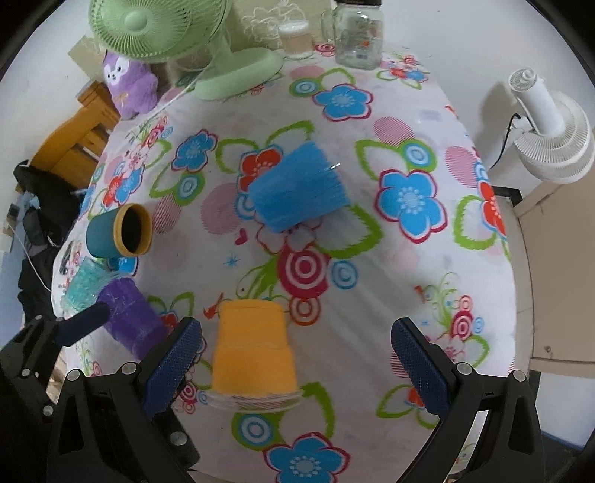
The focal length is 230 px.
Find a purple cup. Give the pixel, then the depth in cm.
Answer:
(129,320), 17.5 cm

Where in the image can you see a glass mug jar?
[358, 37]

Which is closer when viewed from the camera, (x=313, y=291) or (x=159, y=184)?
(x=313, y=291)

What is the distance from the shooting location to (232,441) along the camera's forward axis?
0.18 m

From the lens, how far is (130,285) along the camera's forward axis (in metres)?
0.20

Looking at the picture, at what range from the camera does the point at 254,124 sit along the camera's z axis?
10.85 inches

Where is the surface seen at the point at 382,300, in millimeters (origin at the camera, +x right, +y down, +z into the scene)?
(78, 42, 193)

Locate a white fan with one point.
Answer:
(550,137)

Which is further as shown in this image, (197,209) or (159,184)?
(159,184)

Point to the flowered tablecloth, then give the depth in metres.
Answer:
[372, 298], 0.196 metres

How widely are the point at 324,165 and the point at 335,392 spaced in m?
0.19

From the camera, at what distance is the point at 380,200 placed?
0.22 metres

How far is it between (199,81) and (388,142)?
36.7 centimetres

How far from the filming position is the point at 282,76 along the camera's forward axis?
0.30 m

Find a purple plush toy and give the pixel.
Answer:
(129, 87)

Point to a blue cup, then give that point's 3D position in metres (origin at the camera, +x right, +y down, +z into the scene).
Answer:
[297,189], at (0.001, -0.050, 0.173)

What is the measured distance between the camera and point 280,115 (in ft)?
0.89

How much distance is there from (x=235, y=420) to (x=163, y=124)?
1.565 feet

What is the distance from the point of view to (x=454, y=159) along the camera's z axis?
0.707 feet

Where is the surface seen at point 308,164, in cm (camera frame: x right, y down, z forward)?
(1.0, -6.9, 16.7)

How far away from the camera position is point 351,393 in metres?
0.18

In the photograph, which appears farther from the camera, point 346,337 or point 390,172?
point 390,172

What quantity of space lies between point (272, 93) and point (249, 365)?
14.06 inches
